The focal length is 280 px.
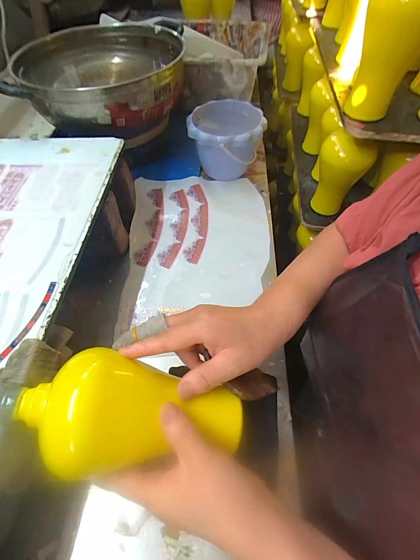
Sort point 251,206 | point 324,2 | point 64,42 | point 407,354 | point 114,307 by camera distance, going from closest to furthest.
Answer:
point 407,354
point 114,307
point 251,206
point 64,42
point 324,2

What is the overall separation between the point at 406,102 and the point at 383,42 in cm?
14.7

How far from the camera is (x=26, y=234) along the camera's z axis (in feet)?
1.240

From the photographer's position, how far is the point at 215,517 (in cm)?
20.1

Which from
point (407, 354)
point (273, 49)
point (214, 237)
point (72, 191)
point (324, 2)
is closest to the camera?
point (407, 354)

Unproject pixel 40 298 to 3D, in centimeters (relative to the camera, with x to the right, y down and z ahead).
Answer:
(-19.2, 2.1, 31.9)

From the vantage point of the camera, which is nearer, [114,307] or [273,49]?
[114,307]

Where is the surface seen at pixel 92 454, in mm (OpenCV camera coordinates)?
(-92, 136, 217)

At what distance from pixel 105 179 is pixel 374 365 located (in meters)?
0.425

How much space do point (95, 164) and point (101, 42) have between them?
47.6 cm

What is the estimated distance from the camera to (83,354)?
10.31 inches

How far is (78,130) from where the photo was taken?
1.823ft

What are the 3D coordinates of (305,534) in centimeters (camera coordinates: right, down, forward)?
(7.7, 20.5, 22.4)

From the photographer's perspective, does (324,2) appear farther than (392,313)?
Yes

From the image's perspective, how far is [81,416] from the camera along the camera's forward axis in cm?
22.9

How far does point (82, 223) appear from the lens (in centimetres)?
38.6

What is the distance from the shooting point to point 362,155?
1.760ft

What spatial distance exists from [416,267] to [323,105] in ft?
2.147

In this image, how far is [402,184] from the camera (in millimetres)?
252

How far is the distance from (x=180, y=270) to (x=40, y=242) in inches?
8.52

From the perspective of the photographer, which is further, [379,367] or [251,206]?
[251,206]

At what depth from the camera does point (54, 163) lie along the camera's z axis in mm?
462

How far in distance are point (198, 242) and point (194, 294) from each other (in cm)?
12.0
